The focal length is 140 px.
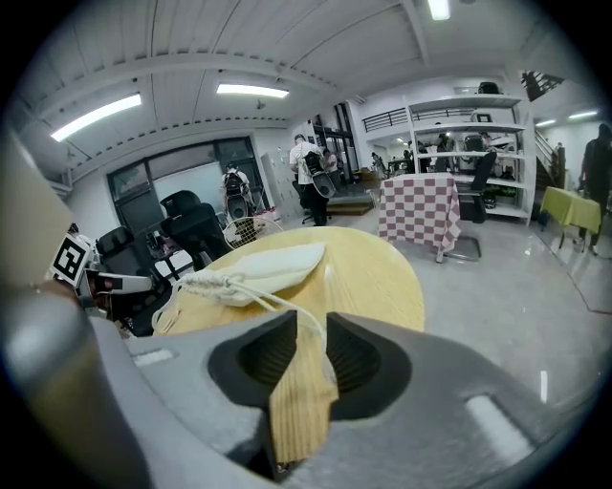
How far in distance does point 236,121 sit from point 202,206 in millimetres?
3470

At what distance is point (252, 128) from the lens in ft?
10.361

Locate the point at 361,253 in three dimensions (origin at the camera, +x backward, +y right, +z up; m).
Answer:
(-0.322, 0.121, -0.028)

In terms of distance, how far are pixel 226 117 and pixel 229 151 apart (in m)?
0.860

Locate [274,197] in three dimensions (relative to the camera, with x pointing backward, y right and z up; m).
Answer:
(-3.765, -0.926, 1.191)

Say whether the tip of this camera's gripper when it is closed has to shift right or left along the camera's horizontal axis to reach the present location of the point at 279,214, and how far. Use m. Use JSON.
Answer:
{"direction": "left", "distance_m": 0.776}

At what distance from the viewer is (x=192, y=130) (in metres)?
2.185

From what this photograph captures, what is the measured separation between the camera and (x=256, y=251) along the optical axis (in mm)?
479

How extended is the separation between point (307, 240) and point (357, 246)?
0.165 metres

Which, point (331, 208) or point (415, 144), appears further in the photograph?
point (331, 208)

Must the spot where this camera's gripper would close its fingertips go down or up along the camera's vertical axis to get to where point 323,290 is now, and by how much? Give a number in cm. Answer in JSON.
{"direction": "down", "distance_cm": 3.6}

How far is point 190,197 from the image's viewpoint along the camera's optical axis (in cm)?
88.2

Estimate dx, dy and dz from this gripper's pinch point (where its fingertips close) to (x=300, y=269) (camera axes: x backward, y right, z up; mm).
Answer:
(-182, -10, -5)

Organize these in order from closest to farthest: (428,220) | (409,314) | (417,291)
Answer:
(409,314) → (417,291) → (428,220)

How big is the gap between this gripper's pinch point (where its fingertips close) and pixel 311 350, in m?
0.106

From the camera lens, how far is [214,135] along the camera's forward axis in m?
2.646

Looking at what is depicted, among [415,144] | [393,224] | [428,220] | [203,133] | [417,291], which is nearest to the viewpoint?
[417,291]

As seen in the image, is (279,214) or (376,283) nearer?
(376,283)

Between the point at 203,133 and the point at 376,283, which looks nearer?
the point at 376,283

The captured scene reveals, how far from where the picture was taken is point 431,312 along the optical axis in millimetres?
773

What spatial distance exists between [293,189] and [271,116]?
7.320 feet

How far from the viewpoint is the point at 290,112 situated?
10.717ft

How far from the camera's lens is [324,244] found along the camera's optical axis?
37.4 centimetres

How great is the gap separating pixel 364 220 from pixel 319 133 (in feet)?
15.782

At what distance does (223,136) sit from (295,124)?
215.7 cm

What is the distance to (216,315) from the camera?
24.2 cm

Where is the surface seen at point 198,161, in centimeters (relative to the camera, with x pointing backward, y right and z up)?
(-272.0, -265.7, 190.7)
